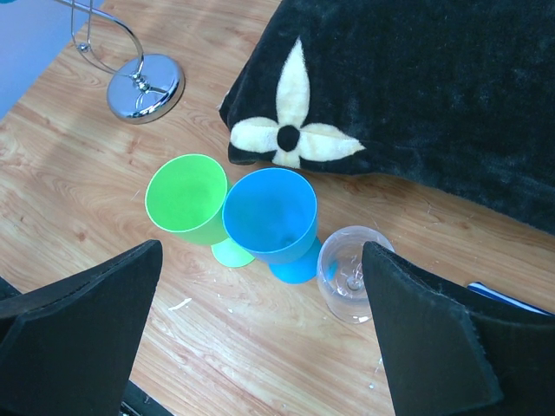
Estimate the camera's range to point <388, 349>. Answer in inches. ~4.5 inches
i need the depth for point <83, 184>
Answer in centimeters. ~56.7 centimeters
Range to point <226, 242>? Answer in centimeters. ~47.1 centimeters
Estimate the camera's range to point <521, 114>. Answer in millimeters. ~260 millimeters
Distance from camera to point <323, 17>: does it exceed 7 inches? yes
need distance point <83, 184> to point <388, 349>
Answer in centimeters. ~58.6 centimeters
